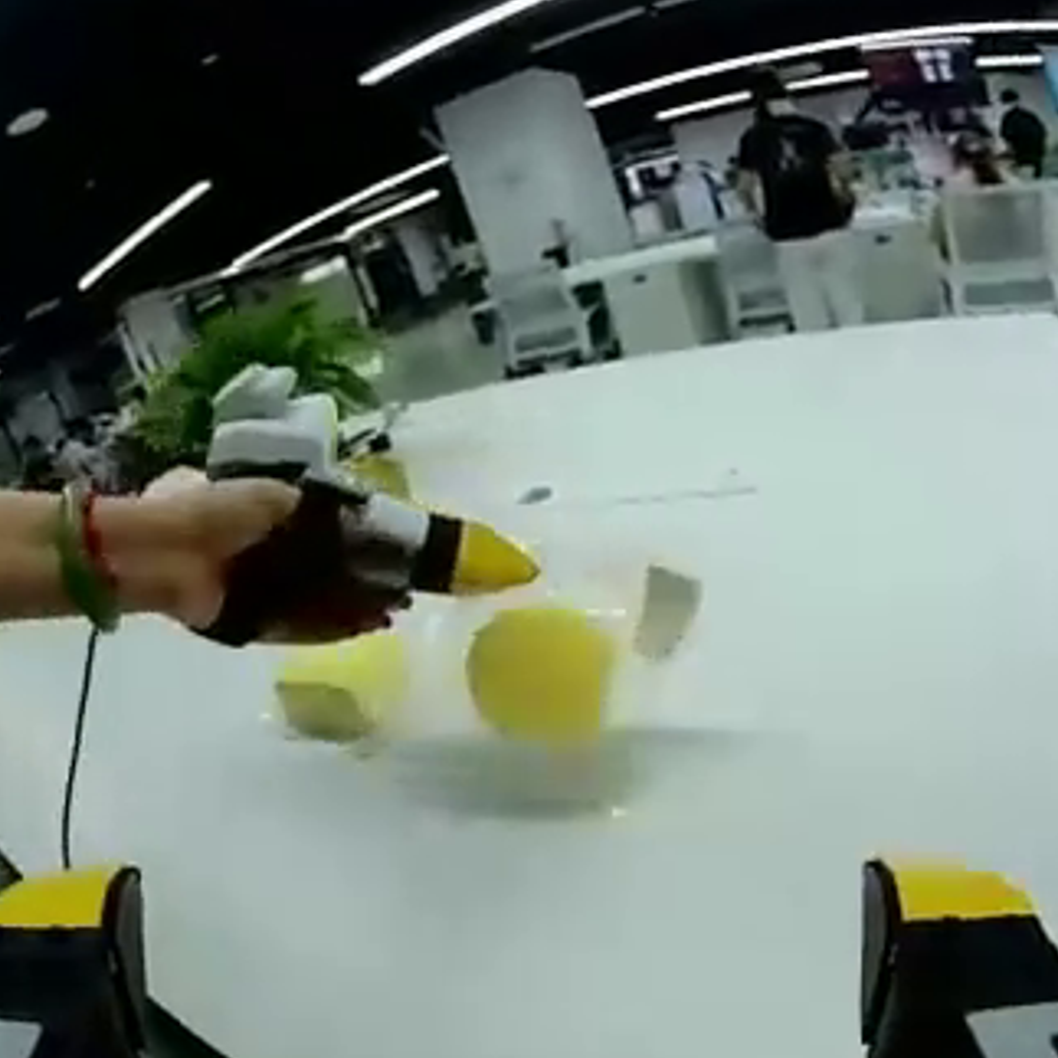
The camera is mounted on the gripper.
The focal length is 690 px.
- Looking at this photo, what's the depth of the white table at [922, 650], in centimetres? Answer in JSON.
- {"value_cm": 35.2}
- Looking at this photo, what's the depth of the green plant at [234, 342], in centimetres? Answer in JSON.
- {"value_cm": 91.0}
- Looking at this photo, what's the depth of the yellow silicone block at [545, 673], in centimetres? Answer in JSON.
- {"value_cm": 35.4}
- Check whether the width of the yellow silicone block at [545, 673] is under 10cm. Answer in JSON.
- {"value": true}
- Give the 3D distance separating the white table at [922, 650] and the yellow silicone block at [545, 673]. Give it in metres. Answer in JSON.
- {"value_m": 0.225}
